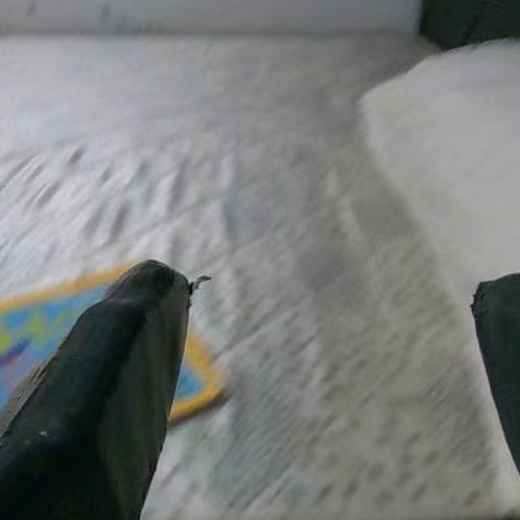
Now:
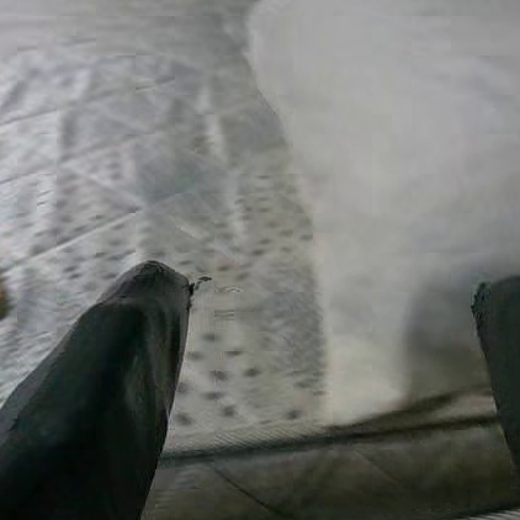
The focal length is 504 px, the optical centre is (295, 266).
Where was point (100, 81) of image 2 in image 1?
[243, 168]
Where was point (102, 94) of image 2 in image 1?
[248, 181]
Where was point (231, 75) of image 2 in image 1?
[350, 156]
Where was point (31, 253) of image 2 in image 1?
[234, 340]
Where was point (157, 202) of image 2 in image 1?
[319, 290]
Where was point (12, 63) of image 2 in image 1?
[169, 153]
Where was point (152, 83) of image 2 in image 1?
[286, 167]
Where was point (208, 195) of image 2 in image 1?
[360, 283]
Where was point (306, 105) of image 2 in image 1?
[449, 210]
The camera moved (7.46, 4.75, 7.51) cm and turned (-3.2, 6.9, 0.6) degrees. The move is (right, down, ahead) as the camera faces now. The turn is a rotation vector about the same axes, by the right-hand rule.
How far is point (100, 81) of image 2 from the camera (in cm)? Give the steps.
Same point in image 1: (243, 168)
Lens distortion: small
With the camera's turn undone = (243, 168) rotated by (3.2, -6.9, -0.6) degrees = (178, 137)
Shift in x = 178 - 100 = 78 px
Pixels from centre = 178 - 295 = -117 px
Depth = (focal length · move right - pixels from centre · move ahead) / shift = (504 · 7.46 - (-117) · 7.51) / 78 = (3759.84 - (-878.67)) / 78 = 4638.51 / 78 = 59.5 cm
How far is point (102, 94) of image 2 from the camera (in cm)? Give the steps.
Same point in image 1: (248, 181)
Lens distortion: small
With the camera's turn undone = (248, 181) rotated by (3.2, -6.9, -0.6) degrees = (184, 151)
Shift in x = 184 - 102 = 82 px
Pixels from centre = 184 - 295 = -111 px
Depth = (focal length · move right - pixels from centre · move ahead) / shift = (504 · 7.46 - (-111) · 7.51) / 82 = (3759.84 - (-833.61)) / 82 = 4593.45 / 82 = 56.0 cm
